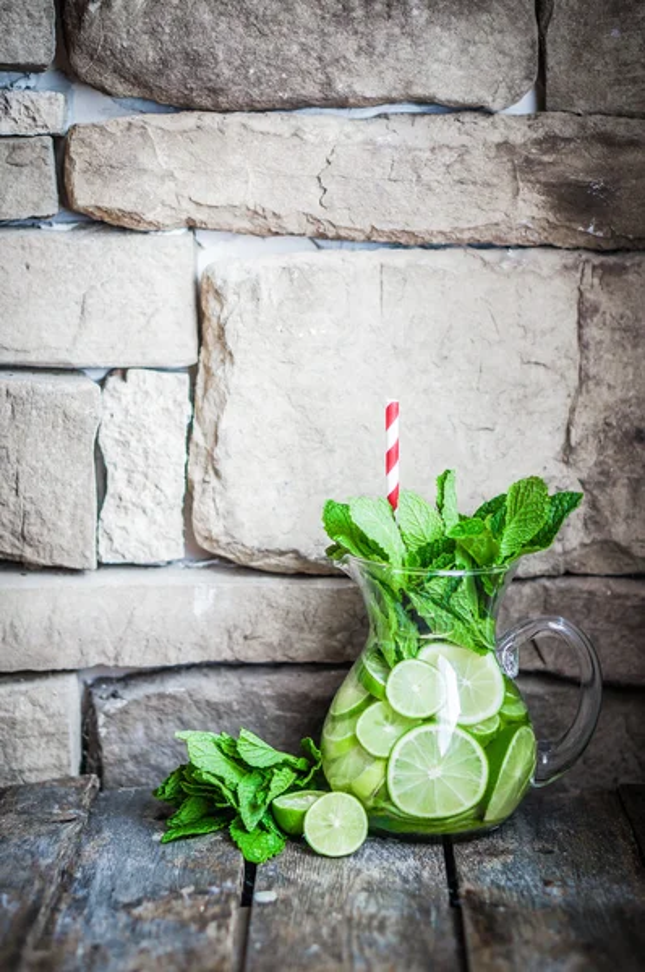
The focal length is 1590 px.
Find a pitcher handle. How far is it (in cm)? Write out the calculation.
Position in the image: (587, 697)
Edge pixels: (546, 618), (569, 768)
Span in the image = sqrt((569 - 546)^2 + (768 - 618)^2) = 152 px
Real span: about 9.6 cm
Depth = focal length * real span / span in the image = 1590 * 9.6 / 152 = 100.4 cm
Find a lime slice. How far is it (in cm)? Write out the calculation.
Position in the image: (436, 771)
Edge pixels: (388, 783), (485, 762)
Span in the image = sqrt((485 - 388)^2 + (783 - 762)^2) = 99 px
Real span: about 5.9 cm
Depth = focal length * real span / span in the image = 1590 * 5.9 / 99 = 94.8 cm
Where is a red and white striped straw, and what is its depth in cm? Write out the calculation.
Position in the image: (392, 452)
Edge pixels: (391, 399), (394, 511)
Span in the image = sqrt((394 - 391)^2 + (511 - 399)^2) = 112 px
Real span: about 6.9 cm
Depth = focal length * real span / span in the image = 1590 * 6.9 / 112 = 98.0 cm
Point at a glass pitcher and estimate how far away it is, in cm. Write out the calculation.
Position in the image: (444, 705)
Edge pixels: (435, 835), (451, 572)
Span in the image = sqrt((451 - 435)^2 + (835 - 572)^2) = 263 px
Real span: about 15.9 cm
Depth = focal length * real span / span in the image = 1590 * 15.9 / 263 = 96.1 cm
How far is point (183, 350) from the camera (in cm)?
107.2
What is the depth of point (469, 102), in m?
1.06
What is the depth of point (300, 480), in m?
1.08
